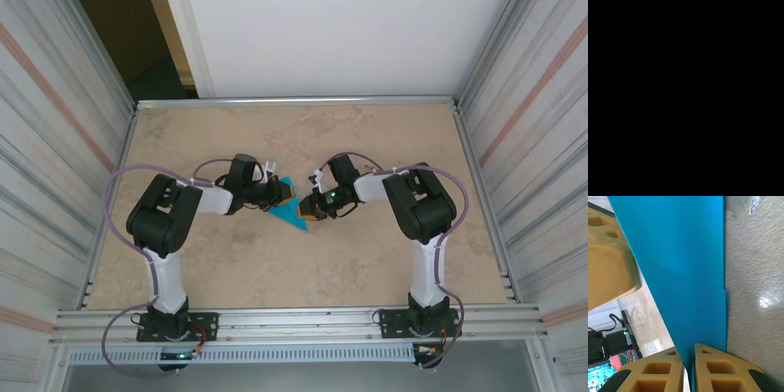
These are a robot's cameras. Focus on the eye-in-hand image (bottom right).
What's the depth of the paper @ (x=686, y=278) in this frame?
~0.068 m
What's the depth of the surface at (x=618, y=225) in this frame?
~0.066 m
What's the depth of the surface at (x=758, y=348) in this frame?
~0.062 m
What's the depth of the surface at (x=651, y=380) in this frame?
~0.060 m
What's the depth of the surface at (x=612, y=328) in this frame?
~0.477 m
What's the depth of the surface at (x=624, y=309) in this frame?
~0.497 m
